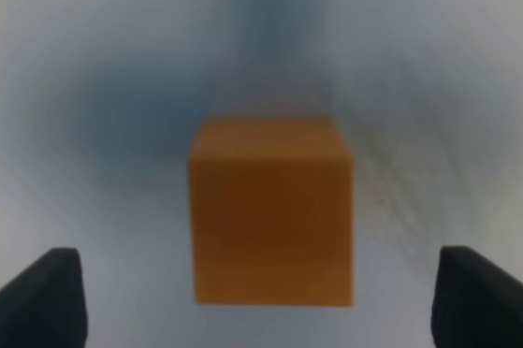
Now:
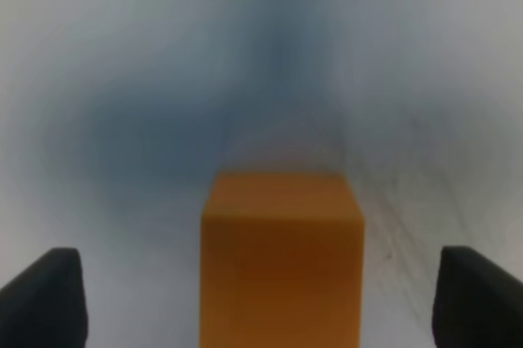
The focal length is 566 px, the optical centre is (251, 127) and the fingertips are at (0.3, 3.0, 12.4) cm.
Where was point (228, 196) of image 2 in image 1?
[215, 141]
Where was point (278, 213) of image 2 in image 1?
[265, 154]
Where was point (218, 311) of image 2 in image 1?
[208, 258]
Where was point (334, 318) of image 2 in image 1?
[326, 263]
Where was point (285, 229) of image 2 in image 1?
[272, 171]
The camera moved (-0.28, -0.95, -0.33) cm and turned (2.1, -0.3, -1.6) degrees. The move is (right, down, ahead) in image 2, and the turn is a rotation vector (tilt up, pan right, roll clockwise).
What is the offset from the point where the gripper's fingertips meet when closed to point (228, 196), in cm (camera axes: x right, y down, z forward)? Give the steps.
Same point in image 1: (215, 141)
Lens distortion: small
With the camera's turn undone = (215, 141) rotated by (-2.1, 0.3, 1.6) degrees = (217, 161)
Parallax in y = 161 - 196 = -35 px
Pixels from centre = 161 - 127 = 34 px
Depth = (focal length * move down - pixels from centre * move ahead) / parallax = (566 * (-0.95) - 34 * (-0.33)) / (-35) = (-537.7 - (-11.22)) / (-35) = -526.48 / (-35) = 15.0 cm
Right of the camera = (x - centre x) * depth / focal length = (228 - 251) * 15.0 / 566 = -0.6 cm
Down from the camera = (y - centre y) * depth / focal length = (196 - 127) * 15.0 / 566 = 1.8 cm
Offset = (right, down, depth) - fingertips = (-0.6, 1.8, 15.0) - (0.3, 3.0, 12.4) = (-0.9, -1.2, 2.6) cm
Between the fingers? no
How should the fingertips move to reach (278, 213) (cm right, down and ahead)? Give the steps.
Same point in image 1: (265, 154)
Lens distortion: small
With the camera's turn undone = (265, 154) rotated by (-2.1, 0.3, 1.6) degrees = (267, 175)
Parallax in y = 175 - 213 = -38 px
Pixels from centre = 175 - 127 = 48 px
Depth = (focal length * move down - pixels from centre * move ahead) / parallax = (566 * (-0.95) - 48 * (-0.33)) / (-38) = (-537.7 - (-15.84)) / (-38) = -521.86 / (-38) = 13.7 cm
Right of the camera = (x - centre x) * depth / focal length = (278 - 251) * 13.7 / 566 = 0.7 cm
Down from the camera = (y - centre y) * depth / focal length = (213 - 127) * 13.7 / 566 = 2.1 cm
Offset = (right, down, depth) - fingertips = (0.7, 2.1, 13.7) - (0.3, 3.0, 12.4) = (0.4, -0.9, 1.3) cm
Between the fingers? no
